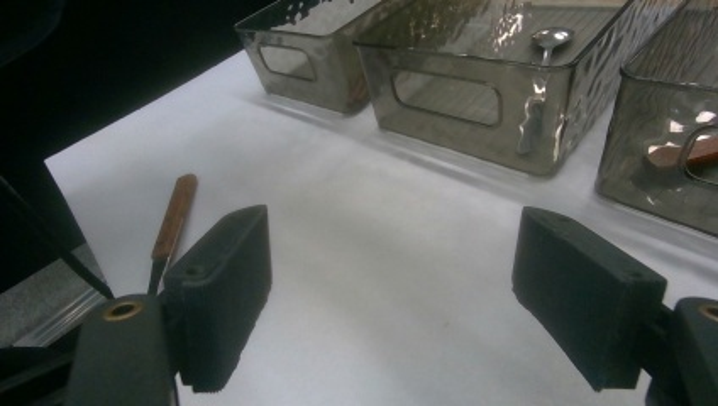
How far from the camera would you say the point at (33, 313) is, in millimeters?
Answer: Roughly 1245 mm
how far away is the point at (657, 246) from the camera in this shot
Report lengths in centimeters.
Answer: Roughly 18.5 cm
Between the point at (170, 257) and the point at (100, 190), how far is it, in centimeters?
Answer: Roughly 16.9 cm
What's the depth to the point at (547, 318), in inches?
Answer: Roughly 3.4 in
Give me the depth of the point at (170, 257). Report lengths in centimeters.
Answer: Roughly 26.3 cm
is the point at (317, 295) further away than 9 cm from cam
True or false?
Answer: True
